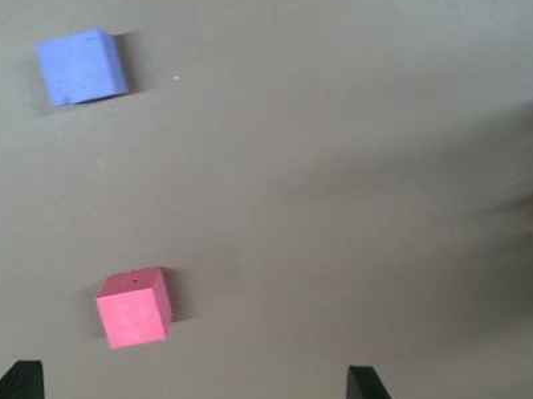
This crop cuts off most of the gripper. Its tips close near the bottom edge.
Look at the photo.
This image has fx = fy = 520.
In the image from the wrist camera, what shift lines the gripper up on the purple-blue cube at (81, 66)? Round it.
Left 12 centimetres and up 16 centimetres
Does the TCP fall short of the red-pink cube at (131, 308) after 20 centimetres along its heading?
Yes
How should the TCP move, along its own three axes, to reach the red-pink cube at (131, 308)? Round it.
Left 9 centimetres, down 8 centimetres and forward 35 centimetres
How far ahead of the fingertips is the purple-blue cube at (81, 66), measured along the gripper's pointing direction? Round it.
32 centimetres
